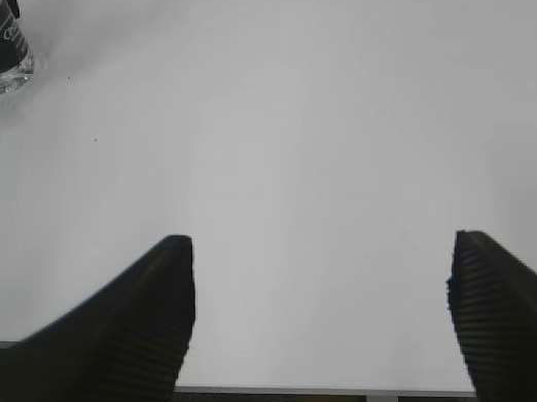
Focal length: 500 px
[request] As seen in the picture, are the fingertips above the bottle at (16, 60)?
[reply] no
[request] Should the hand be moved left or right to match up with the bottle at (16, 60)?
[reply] left
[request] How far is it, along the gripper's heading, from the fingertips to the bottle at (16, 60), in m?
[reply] 0.335
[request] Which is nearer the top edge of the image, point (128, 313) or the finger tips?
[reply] the finger tips
